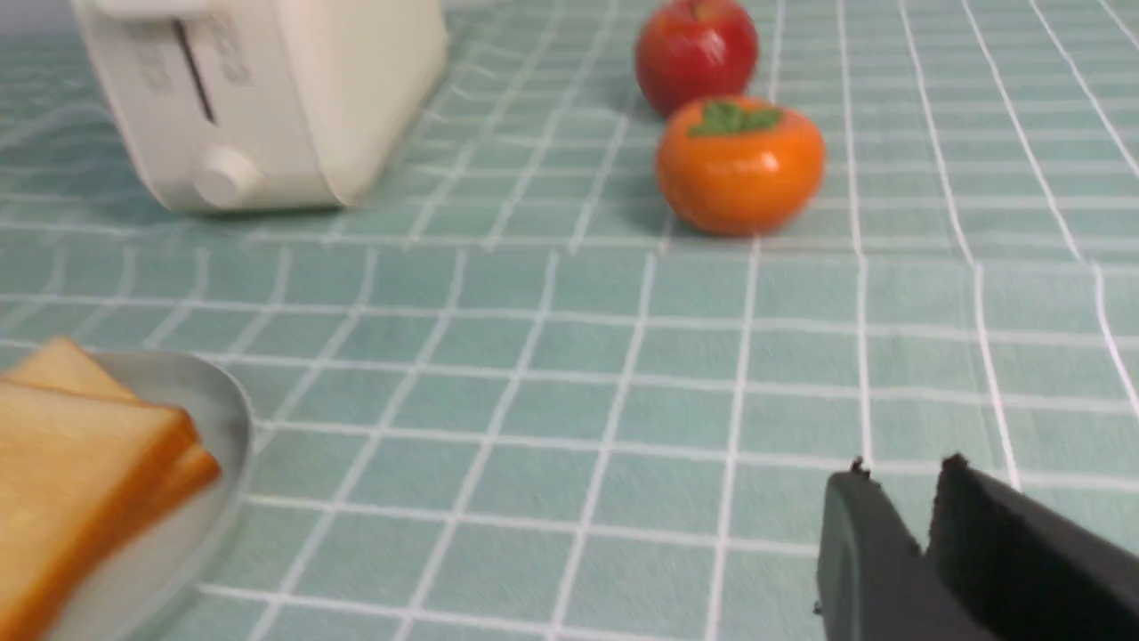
The estimated width of the orange persimmon is 8.2 cm.
